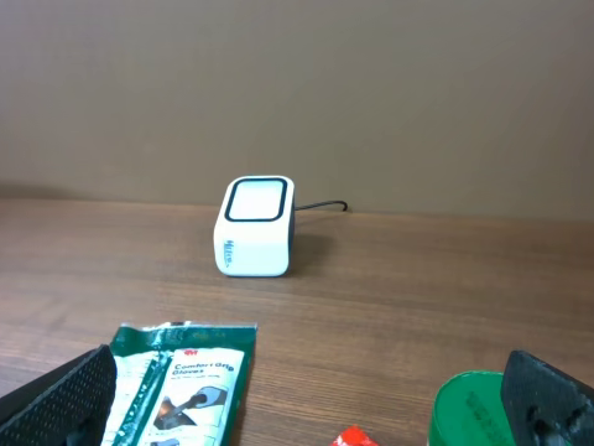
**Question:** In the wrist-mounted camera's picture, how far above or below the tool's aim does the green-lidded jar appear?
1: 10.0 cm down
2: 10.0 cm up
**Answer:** 1

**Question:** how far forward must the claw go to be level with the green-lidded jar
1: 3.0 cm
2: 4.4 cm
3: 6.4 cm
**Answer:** 3

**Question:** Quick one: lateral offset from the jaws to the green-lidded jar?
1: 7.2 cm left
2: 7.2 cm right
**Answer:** 2

